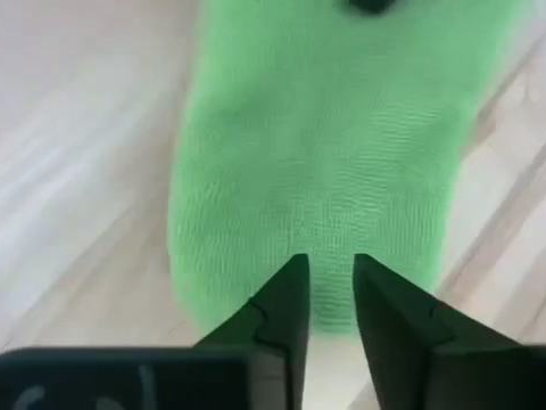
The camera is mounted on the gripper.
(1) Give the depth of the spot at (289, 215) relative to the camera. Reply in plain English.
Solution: Approximately 5.2 in.
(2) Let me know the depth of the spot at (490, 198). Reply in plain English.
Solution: Roughly 7.6 in from the viewpoint.
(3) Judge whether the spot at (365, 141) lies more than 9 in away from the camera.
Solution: Nope
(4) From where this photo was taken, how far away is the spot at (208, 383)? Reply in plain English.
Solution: I'd say 1.4 in.
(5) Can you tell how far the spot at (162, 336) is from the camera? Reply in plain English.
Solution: It's roughly 5.9 in from the lens.
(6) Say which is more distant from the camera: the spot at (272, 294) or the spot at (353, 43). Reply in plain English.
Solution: That would be the spot at (353, 43).
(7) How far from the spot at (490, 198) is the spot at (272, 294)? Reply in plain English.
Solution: I'd say 6.6 in.
